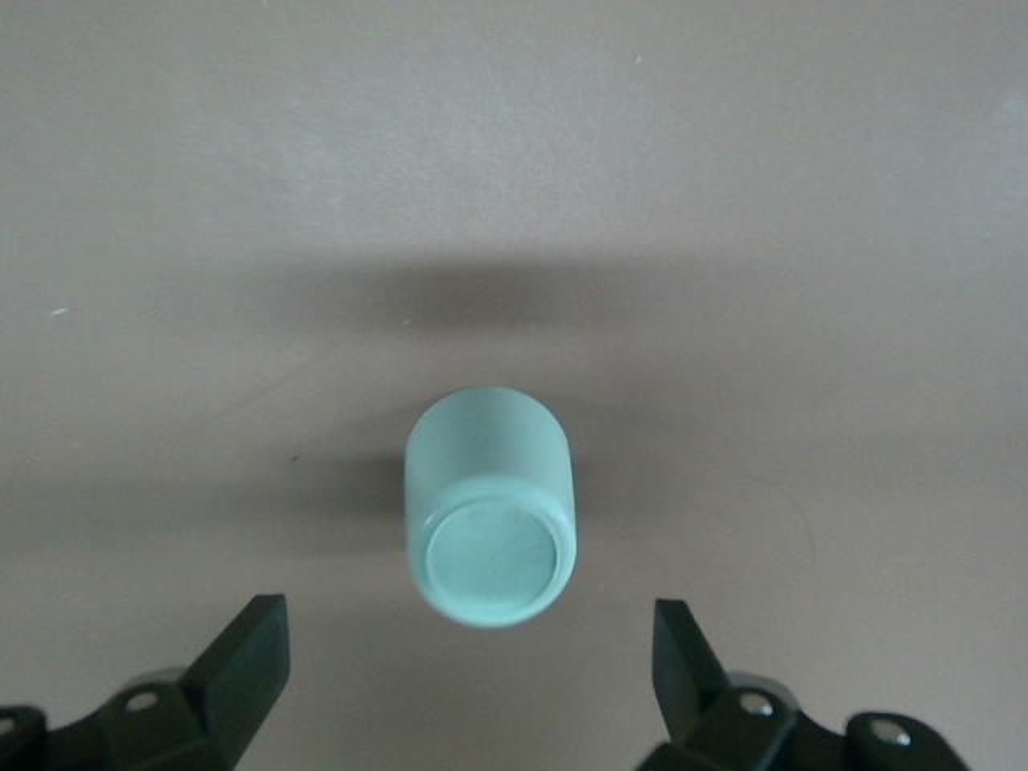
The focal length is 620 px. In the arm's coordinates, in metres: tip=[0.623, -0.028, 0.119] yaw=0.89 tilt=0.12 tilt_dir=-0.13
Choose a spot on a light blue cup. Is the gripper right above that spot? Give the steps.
Light blue cup: pixel (487, 466)
Where the gripper would land: (475, 545)
Gap right in the picture ≈ 0.005 m
Gap up in the picture ≈ 0.023 m
Picture right, in the arm's axes = (cos(yaw), sin(yaw)) = (cos(0.89), sin(0.89)) = (0.629, 0.777)
Picture up, in the arm's axes = (-sin(yaw), cos(yaw)) = (-0.777, 0.629)
Move = gap right × picture right + gap up × picture up = 0.005 × (0.629, 0.777) + 0.023 × (-0.777, 0.629) = (-0.015, 0.018) m
Goal = tip + move = (0.623, -0.028) + (-0.015, 0.018) = (0.608, -0.010) m
Length of the move = √((-0.015)² + 0.018²) = 0.023 m
Lined up (within 0.02 m)? 0.023 ≥ 0.02, so no
